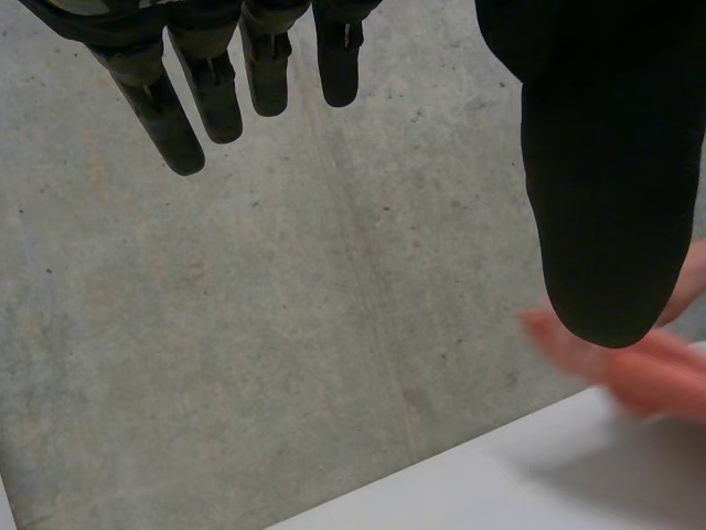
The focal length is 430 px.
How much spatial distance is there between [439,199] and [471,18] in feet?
1.161

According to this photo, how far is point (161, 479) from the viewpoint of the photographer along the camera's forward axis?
63.8 centimetres

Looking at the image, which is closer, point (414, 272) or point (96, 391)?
point (96, 391)

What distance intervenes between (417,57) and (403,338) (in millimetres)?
499

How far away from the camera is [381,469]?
2.336 feet

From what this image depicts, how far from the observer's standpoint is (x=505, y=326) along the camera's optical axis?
0.780m

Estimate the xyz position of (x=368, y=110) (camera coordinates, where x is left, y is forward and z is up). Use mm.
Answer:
(-26, 746, 272)

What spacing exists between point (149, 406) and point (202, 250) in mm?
246

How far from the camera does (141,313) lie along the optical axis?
0.645 meters

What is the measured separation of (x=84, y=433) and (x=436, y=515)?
513 millimetres

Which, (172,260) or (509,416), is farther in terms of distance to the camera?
(509,416)

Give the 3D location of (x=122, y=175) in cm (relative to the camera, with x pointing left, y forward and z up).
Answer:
(34.8, 64.9, 14.1)

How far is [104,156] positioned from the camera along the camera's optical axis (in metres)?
0.644

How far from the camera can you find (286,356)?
689 millimetres

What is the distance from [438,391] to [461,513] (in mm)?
203

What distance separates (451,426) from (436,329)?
0.170 m

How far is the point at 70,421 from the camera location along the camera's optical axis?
61.5 centimetres

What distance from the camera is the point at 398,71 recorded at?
2.503ft

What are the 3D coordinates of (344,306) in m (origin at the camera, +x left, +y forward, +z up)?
(0.015, 0.716, -0.062)

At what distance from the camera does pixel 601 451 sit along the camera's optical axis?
63.5 centimetres

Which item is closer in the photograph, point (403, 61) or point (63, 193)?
point (63, 193)
